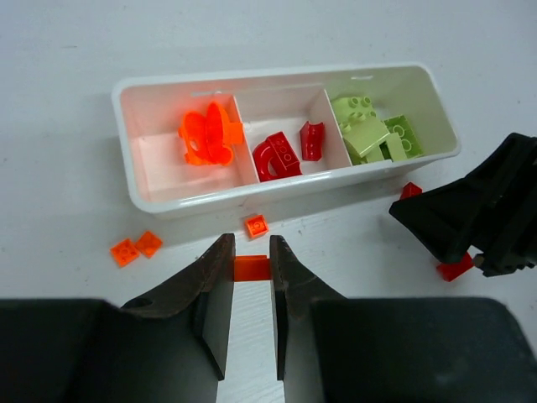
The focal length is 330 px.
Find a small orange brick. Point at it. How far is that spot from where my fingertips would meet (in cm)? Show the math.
Where the fingertips would meet: pixel (257, 242), depth ~ 14.9 cm
Small orange brick: pixel (256, 224), depth ~ 27.9 cm
Ahead = object depth - fingertip depth = 27.9 - 14.9 = 13.0 cm
Right of the fingertips ~ -0.6 cm
Down from the fingertips ~ -0.1 cm
Total distance = sqrt(ahead**2 + right**2 + down**2) = sqrt(13.0**2 + (-0.6)**2 + (-0.1)**2) = 13.0 cm
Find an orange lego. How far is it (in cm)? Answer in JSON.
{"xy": [123, 252], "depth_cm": 24.8}
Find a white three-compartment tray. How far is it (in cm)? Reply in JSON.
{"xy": [273, 101], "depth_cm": 28.9}
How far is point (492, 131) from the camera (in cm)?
40.5
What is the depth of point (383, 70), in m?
0.298
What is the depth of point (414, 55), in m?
0.403
